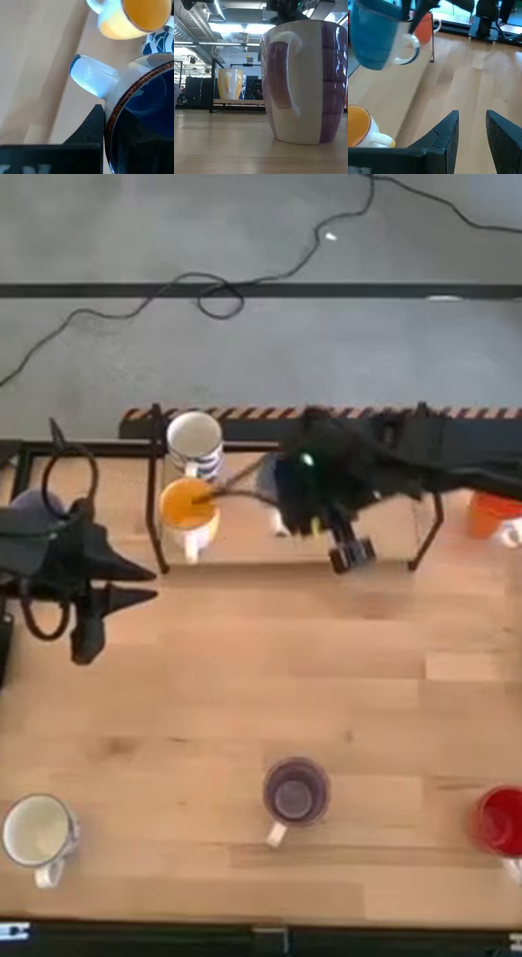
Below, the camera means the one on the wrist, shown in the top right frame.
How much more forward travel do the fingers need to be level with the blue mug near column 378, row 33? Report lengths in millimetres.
155 millimetres
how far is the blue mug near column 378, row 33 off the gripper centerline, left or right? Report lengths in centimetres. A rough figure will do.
13 centimetres left
